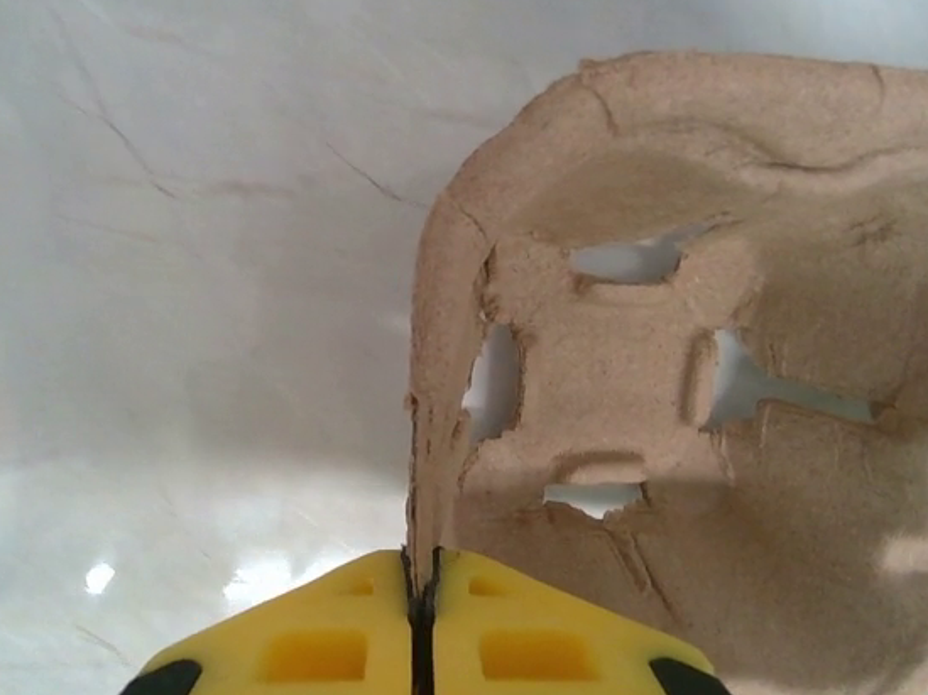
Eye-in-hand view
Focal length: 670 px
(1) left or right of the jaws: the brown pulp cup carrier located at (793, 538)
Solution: Right
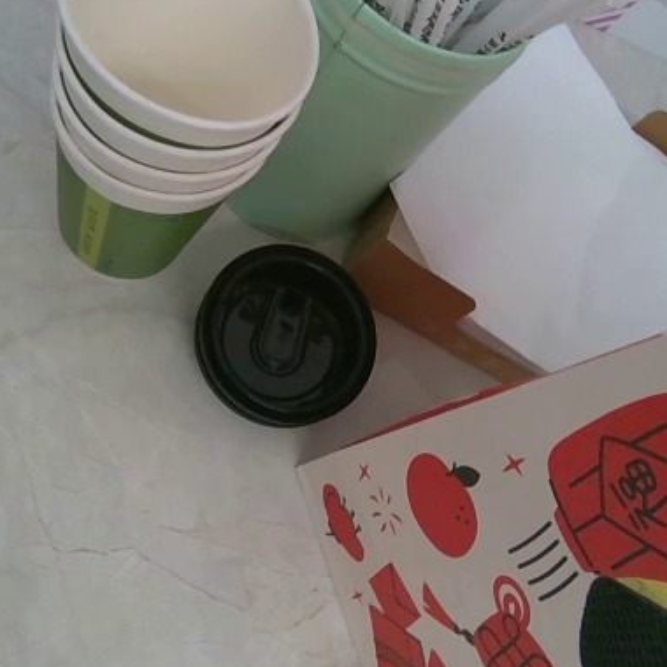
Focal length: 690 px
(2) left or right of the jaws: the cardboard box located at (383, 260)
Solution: Right
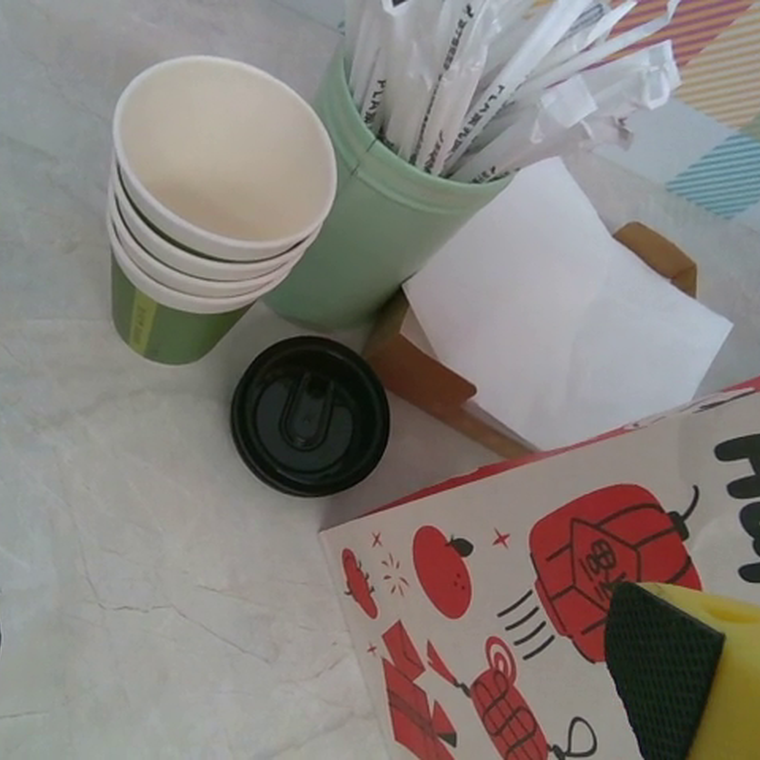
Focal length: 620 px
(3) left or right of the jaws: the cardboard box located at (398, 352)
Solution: Right
